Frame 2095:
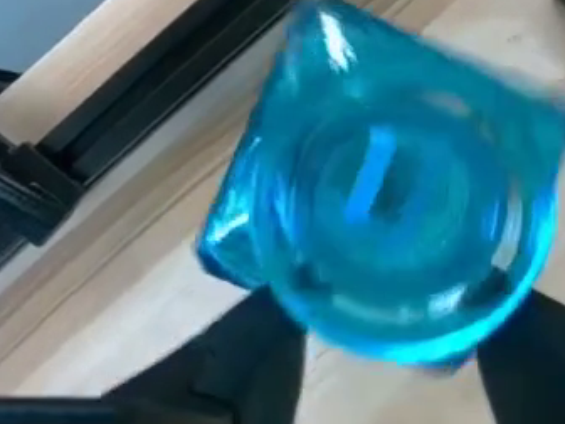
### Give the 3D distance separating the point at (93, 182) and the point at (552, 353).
Measured point to point, the point at (93, 182) and the point at (552, 353) are 18 centimeters apart.

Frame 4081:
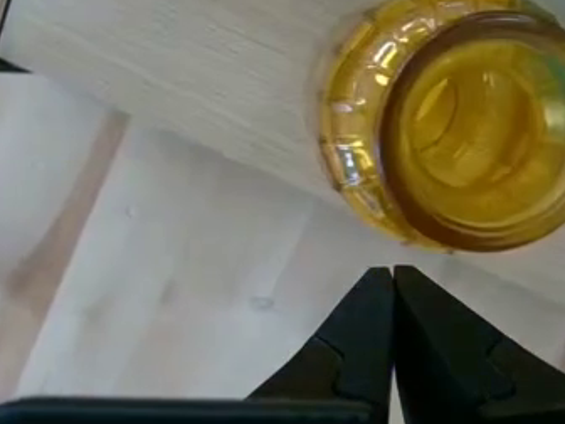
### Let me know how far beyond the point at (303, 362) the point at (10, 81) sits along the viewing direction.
Along the optical axis, the point at (10, 81) lies beyond the point at (303, 362) by 17 centimeters.

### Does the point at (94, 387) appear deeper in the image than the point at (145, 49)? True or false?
true

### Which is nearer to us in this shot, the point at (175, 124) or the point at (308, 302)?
Out of the point at (175, 124) and the point at (308, 302), closest to the camera is the point at (175, 124).

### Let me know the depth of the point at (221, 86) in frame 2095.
Judging by eye, the point at (221, 86) in frame 2095 is 20 centimeters from the camera.

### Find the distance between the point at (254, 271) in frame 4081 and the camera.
Looking through the camera, the point at (254, 271) in frame 4081 is about 25 centimeters away.

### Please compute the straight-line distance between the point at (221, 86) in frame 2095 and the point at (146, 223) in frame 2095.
Between the point at (221, 86) in frame 2095 and the point at (146, 223) in frame 2095, the distance is 6 centimeters.

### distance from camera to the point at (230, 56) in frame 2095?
From the lens, the point at (230, 56) in frame 2095 is about 20 centimeters away.

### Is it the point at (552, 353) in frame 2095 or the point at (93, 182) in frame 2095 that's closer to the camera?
Of the point at (552, 353) in frame 2095 and the point at (93, 182) in frame 2095, the shallower in depth is the point at (552, 353) in frame 2095.

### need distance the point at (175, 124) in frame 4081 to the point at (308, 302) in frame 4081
distance from the point at (175, 124) in frame 4081 to the point at (308, 302) in frame 4081 is roughly 10 centimeters

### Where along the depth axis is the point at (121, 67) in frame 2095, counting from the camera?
Measured from the camera, the point at (121, 67) in frame 2095 is 19 centimeters away.

